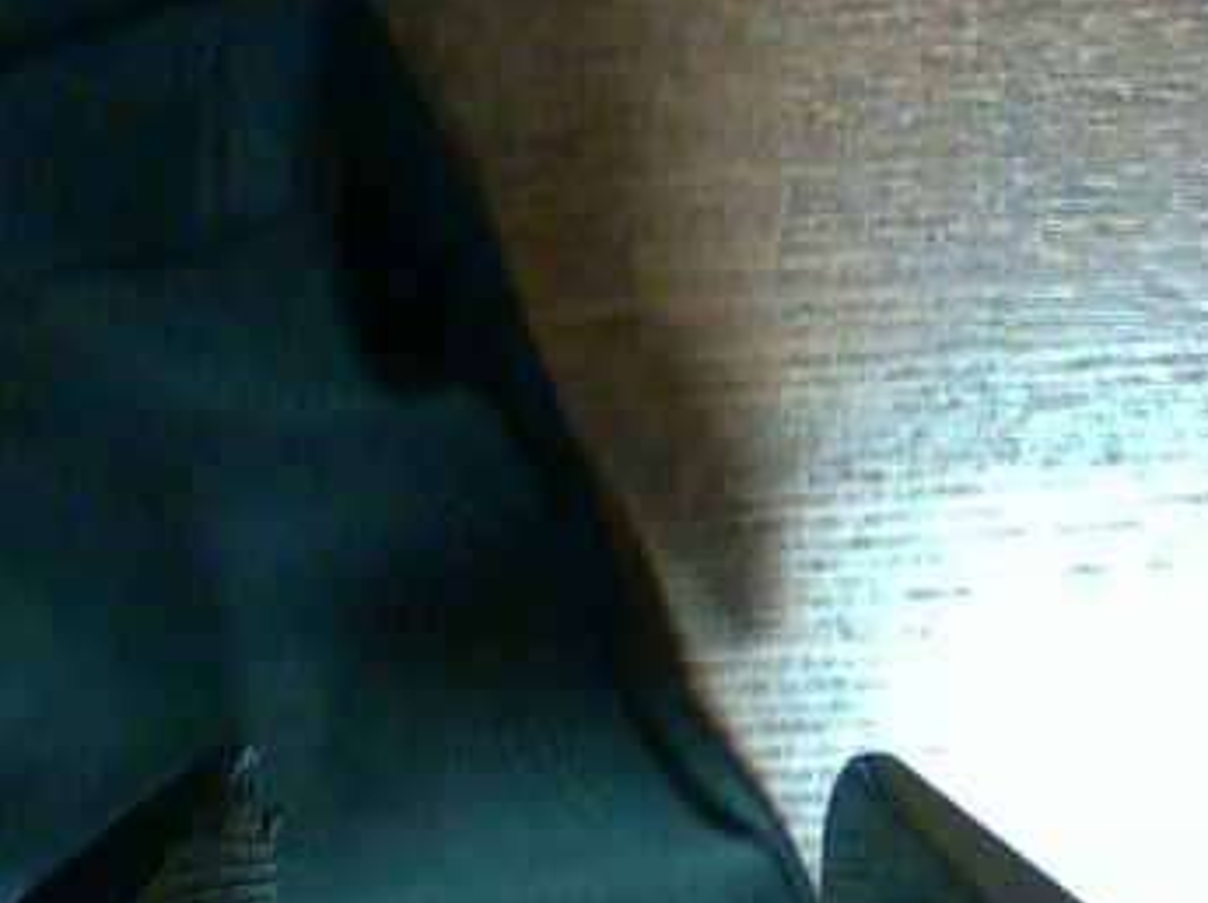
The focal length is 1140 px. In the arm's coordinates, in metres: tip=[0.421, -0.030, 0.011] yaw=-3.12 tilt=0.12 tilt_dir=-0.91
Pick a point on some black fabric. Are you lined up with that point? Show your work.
Black fabric: pixel (8, 477)
Where the gripper would land: (557, 699)
Gap right in the image ≈ -0.052 m
Gap up in the image ≈ 0.020 m
Image right, in the arm's axes = (cos(yaw), sin(yaw)) = (cos(-3.12), sin(-3.12)) = (-1.000, -0.022)
Image up, in the arm's axes = (-sin(yaw), cos(yaw)) = (0.022, -1.000)
Move = gap right × image right + gap up × image up = -0.052 × (-1.000, -0.022) + 0.020 × (0.022, -1.000) = (0.052, -0.019) m
Target = tip + move = (0.421, -0.030) + (0.052, -0.019) = (0.473, -0.049) m
Distance to move = √(0.052² + (-0.019)²) = 0.055 m
Lined up (within 0.02 m)? 0.055 ≥ 0.02, so no
